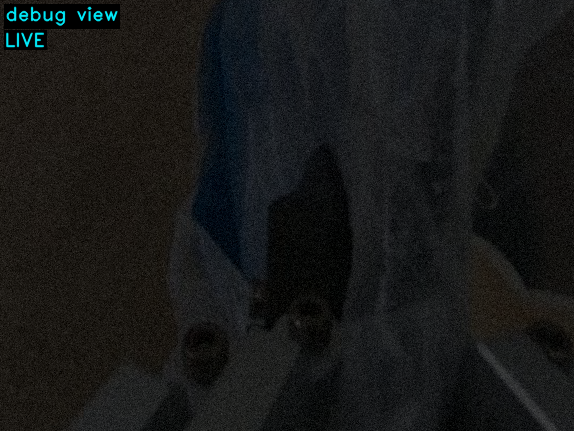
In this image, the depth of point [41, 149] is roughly 42 centimetres.
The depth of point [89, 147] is 42 centimetres.
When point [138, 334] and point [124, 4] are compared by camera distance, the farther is point [124, 4].
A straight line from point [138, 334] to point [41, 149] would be 14 centimetres long.
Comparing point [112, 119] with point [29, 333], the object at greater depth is point [112, 119].
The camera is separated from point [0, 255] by 39 centimetres.
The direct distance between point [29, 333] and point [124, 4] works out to 23 centimetres.
